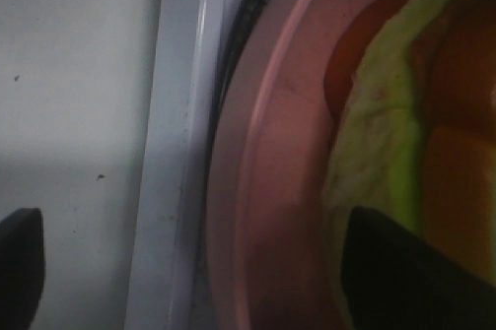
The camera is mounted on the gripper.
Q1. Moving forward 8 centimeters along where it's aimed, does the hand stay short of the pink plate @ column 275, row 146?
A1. no

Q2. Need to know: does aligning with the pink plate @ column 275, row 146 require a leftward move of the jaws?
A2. no

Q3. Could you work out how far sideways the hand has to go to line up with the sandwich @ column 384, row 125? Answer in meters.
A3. right 0.058 meters

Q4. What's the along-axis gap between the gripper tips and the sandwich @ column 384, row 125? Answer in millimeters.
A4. 37 millimeters

